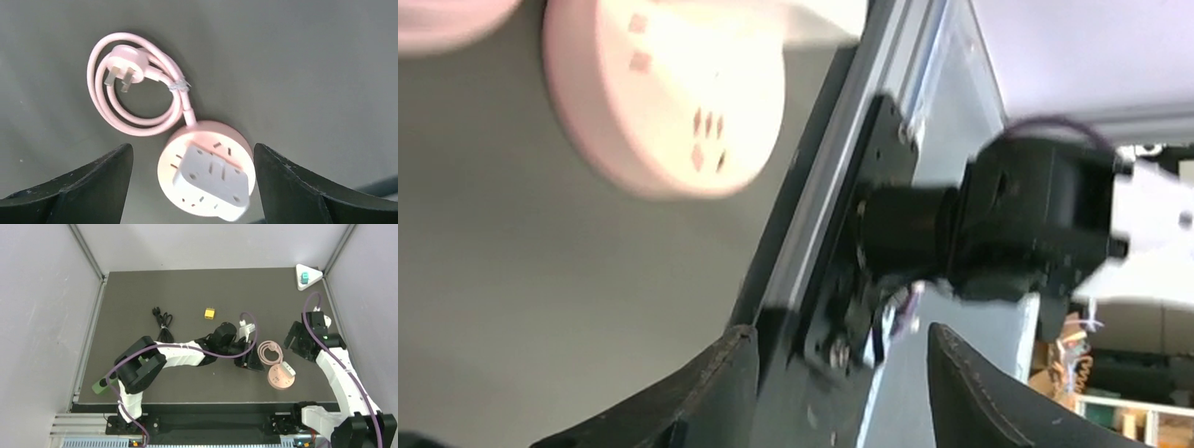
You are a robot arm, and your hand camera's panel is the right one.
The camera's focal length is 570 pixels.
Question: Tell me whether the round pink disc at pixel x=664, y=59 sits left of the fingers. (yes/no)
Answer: Yes.

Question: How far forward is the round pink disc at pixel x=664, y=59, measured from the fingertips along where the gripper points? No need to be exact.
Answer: 106 mm forward.

